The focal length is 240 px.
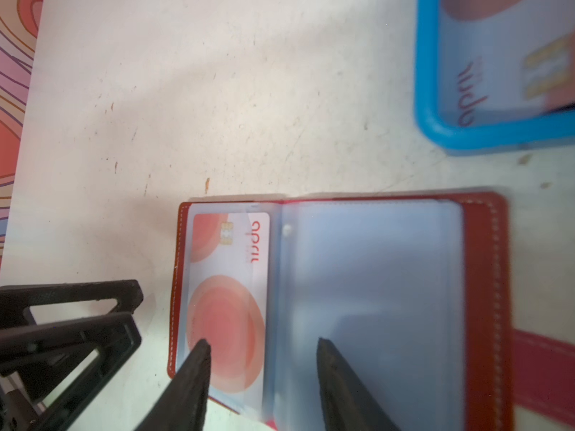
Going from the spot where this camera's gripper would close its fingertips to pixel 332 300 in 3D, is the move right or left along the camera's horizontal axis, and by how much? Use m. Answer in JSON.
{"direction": "right", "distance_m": 0.030}

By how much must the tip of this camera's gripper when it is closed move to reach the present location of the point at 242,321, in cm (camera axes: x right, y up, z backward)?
(-1.0, 0.1, -2.4)

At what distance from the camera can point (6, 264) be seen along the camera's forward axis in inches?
12.86

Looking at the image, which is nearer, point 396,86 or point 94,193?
point 396,86

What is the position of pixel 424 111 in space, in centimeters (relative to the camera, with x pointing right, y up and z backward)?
(3.5, 2.5, -6.7)

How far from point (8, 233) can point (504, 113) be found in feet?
1.886

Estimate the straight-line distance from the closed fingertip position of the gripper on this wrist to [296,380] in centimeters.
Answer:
2.7

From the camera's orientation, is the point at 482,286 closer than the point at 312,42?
Yes

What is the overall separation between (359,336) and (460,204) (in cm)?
5.9

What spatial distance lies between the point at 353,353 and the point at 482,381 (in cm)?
3.9

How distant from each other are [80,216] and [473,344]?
0.314 meters

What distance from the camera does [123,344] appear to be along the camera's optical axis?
0.302 feet

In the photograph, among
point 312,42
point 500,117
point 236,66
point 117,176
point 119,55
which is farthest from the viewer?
point 119,55

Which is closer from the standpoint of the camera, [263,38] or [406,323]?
[406,323]

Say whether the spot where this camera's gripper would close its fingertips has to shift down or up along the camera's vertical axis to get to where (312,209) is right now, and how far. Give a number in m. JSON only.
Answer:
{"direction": "up", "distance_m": 0.053}

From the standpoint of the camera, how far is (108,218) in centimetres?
20.4

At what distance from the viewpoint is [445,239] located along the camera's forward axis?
0.094m

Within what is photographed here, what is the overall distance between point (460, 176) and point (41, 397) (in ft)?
0.772

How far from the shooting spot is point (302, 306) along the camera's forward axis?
10.9 centimetres

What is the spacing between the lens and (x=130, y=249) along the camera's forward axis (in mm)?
184

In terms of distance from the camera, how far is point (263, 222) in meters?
0.118

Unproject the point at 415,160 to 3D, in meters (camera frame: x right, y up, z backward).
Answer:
(0.051, 0.021, -0.104)

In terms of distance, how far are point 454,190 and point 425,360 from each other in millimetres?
58

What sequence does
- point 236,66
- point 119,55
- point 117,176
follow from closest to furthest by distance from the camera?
point 236,66 < point 117,176 < point 119,55

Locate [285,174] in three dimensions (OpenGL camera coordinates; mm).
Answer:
(-2, 21, -129)

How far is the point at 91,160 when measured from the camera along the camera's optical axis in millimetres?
232

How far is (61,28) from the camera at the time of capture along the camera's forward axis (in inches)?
12.55
